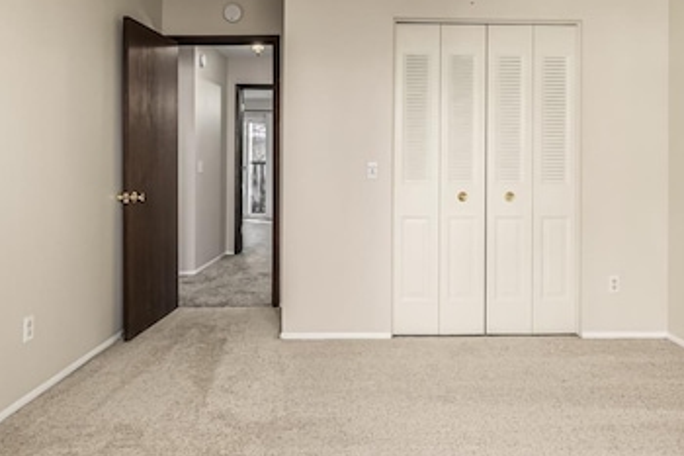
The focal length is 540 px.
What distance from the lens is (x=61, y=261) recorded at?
295 centimetres

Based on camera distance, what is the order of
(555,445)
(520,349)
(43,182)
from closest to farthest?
(555,445)
(43,182)
(520,349)

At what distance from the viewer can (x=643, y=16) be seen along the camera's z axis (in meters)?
3.26

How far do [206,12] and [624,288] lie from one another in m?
3.60

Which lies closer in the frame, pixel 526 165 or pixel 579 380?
pixel 579 380

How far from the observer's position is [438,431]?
2396mm

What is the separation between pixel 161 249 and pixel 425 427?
2.40m

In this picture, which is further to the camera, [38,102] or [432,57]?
[432,57]

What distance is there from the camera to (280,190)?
3.67 m

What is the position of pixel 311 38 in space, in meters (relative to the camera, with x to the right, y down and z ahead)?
(-0.19, -1.22, 3.36)

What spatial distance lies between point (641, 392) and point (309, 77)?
2.54m

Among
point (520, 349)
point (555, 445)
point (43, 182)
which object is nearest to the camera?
point (555, 445)

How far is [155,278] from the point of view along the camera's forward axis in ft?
13.0

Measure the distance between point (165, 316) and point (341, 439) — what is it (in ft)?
7.25

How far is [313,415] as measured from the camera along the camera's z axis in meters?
2.57

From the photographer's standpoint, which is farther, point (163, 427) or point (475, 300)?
point (475, 300)

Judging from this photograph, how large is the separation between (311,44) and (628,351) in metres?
2.71

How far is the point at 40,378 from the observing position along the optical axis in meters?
2.85

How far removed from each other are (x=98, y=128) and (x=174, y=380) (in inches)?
59.6

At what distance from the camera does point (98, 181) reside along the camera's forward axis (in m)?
3.30

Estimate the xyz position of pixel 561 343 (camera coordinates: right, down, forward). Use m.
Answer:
(1.39, 0.71, 3.45)

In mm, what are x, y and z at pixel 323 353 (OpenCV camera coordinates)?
(-98, 722, 3355)

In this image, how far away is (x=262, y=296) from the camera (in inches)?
188
